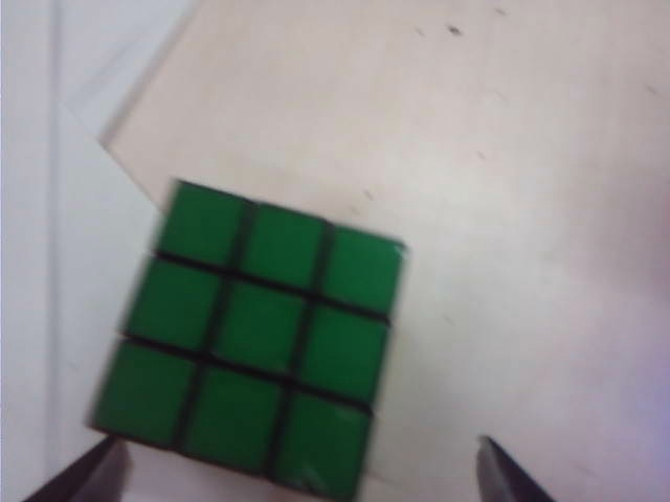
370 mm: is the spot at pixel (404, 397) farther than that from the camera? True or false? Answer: False
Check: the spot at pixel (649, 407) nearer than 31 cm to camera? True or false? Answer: True
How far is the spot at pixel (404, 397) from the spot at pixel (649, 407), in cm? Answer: About 8 cm
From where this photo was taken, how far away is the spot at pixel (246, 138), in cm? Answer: About 18 cm
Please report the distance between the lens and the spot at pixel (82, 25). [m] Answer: About 0.18 m
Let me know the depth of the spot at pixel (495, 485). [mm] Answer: About 85 mm
